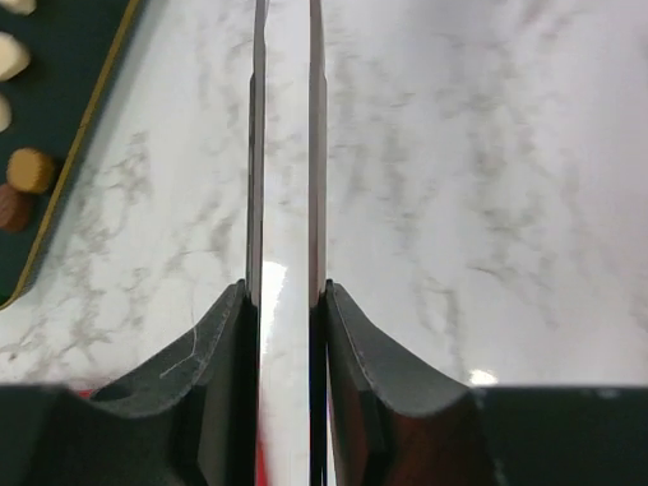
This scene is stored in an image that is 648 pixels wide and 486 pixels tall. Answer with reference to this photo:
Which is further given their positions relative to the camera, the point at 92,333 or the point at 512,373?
the point at 92,333

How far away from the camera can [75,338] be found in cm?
34.1

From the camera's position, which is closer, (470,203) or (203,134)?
(470,203)

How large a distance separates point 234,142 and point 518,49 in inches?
7.07

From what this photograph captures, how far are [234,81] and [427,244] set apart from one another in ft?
0.538

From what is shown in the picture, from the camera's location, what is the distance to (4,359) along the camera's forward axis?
353 millimetres

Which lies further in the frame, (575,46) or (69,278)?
(69,278)

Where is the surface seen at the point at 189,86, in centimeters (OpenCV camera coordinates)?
(-9.2, -10.7, 33.1)

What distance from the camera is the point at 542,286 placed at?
0.923 ft

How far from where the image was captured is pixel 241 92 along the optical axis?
323mm

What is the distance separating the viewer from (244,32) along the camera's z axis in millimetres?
324

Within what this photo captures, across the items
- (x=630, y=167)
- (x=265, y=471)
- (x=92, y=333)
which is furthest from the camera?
(x=92, y=333)

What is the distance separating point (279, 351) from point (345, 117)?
0.492 ft

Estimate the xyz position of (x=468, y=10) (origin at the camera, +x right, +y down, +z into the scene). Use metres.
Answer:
(0.085, -0.137, 0.295)

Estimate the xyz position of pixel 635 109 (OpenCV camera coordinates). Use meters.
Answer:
(0.168, -0.072, 0.275)

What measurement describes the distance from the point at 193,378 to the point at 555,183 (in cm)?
25.6

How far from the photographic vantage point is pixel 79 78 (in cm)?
34.7

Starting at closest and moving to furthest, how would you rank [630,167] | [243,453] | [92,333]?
[243,453] < [630,167] < [92,333]

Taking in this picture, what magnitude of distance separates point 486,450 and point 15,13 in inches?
17.84

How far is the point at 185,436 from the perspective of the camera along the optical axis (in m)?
0.060

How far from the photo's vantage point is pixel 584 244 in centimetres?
27.8

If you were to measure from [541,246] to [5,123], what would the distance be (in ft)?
1.237

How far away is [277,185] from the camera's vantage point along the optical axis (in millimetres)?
315
